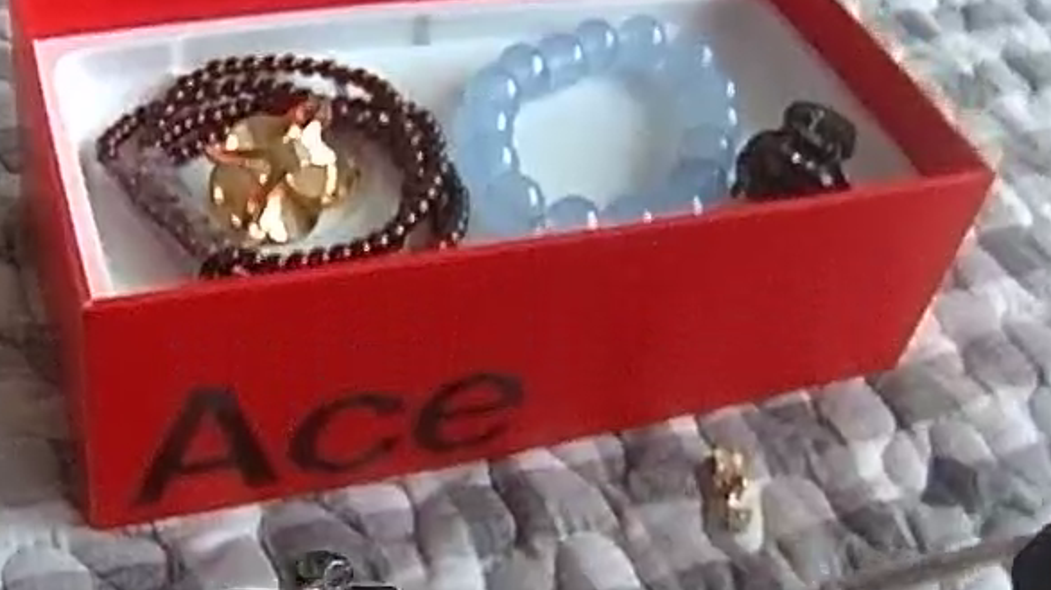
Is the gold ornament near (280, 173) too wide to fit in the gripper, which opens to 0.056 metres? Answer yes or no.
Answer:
No.
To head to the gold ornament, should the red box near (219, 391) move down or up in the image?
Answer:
Up.
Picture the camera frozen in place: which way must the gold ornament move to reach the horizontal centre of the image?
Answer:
Right.
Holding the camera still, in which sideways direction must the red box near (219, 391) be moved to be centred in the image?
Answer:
Right.
